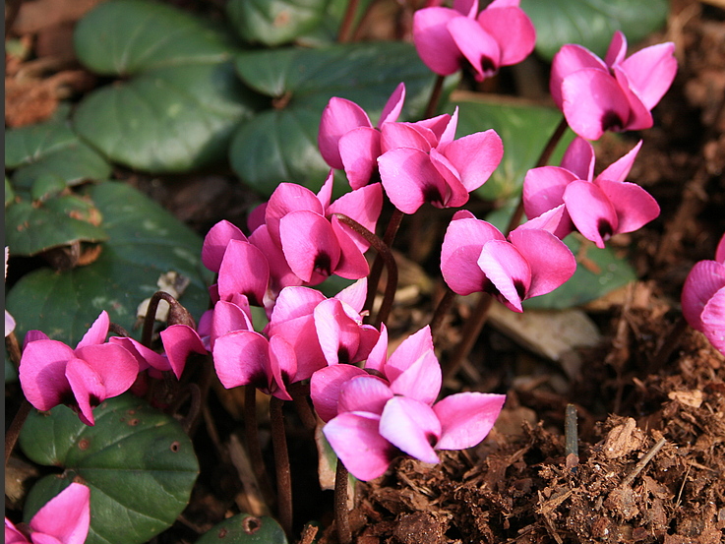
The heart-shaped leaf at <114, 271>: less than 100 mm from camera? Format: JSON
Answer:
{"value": false}
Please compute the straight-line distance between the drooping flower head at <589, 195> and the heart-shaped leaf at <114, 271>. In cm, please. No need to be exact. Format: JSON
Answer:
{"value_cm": 11}
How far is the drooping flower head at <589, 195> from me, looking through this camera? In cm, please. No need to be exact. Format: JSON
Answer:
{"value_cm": 20}
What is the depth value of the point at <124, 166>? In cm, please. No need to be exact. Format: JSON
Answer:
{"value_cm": 29}
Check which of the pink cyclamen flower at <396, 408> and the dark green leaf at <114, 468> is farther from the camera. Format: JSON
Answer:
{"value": "dark green leaf"}
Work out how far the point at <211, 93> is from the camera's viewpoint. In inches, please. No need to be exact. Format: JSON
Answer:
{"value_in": 11}
